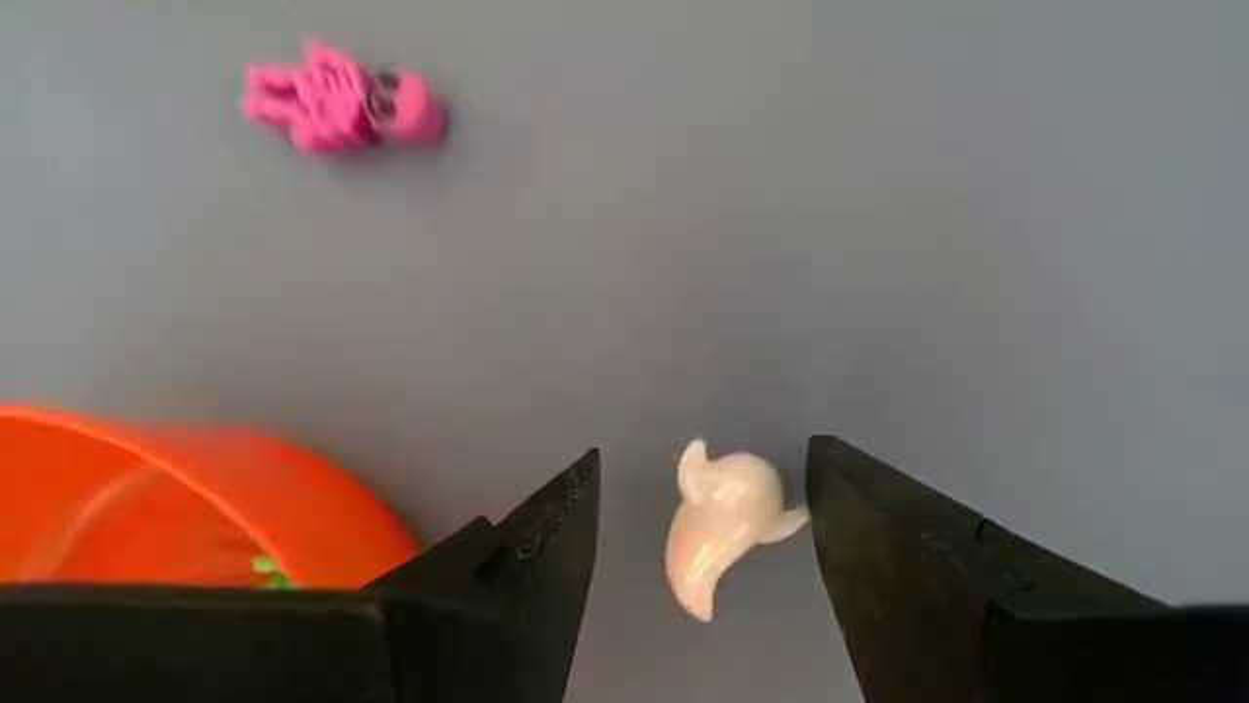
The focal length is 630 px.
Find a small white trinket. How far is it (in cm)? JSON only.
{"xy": [715, 528], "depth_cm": 10.7}
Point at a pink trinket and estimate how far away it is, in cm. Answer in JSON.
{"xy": [344, 104], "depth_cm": 11.2}
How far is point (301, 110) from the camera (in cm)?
11.2
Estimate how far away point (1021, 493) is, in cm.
11.1
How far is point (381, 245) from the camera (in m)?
0.12
